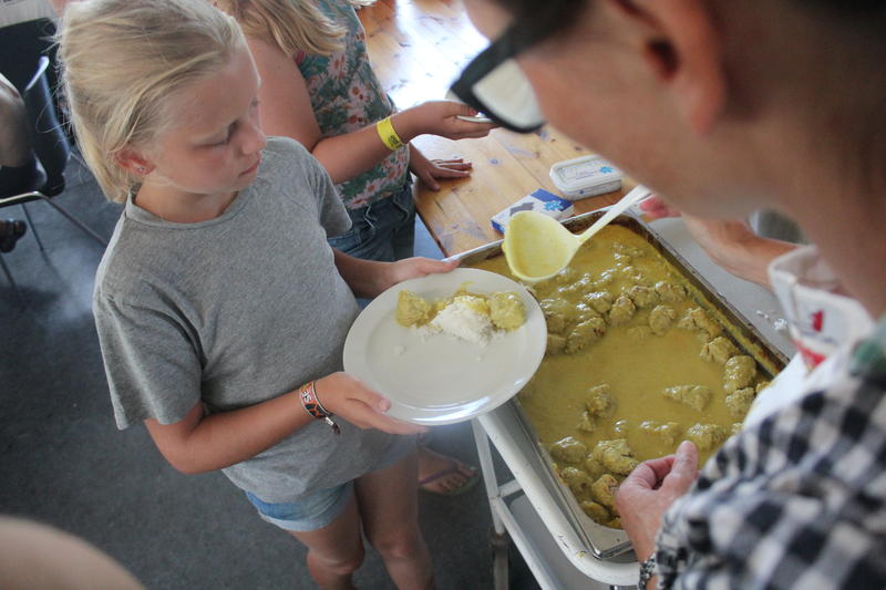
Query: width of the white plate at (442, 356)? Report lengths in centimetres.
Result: 26.0 cm
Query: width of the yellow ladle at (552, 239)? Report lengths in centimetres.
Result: 8.8 cm
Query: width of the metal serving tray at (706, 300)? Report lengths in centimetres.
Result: 43.3 cm
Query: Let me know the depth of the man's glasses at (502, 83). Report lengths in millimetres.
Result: 664 mm
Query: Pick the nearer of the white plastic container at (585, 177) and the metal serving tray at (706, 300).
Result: The metal serving tray
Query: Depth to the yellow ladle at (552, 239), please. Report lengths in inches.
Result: 49.1 in
